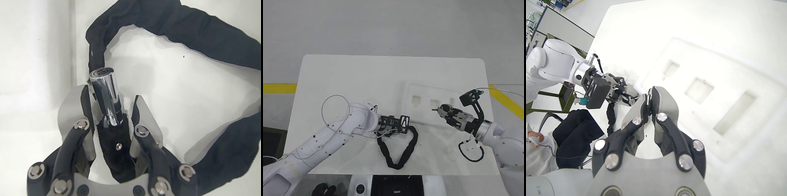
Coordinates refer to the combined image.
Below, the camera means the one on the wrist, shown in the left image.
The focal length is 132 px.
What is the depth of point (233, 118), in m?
0.13
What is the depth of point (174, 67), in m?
0.13
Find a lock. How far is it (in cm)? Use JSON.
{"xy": [104, 94], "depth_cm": 9.6}
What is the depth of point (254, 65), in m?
0.11
